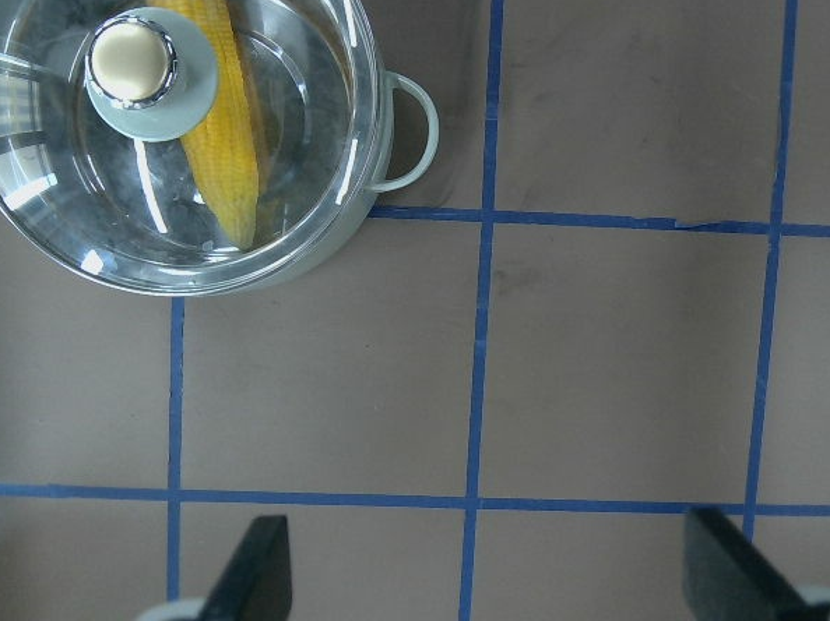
How far does the corn sit from the gripper fingertips, in m? 0.329
left or right for the lid located at <183, 98> left
How far must I push the gripper forward so the fingertips line up with the lid located at <183, 98>, in m? 0.185
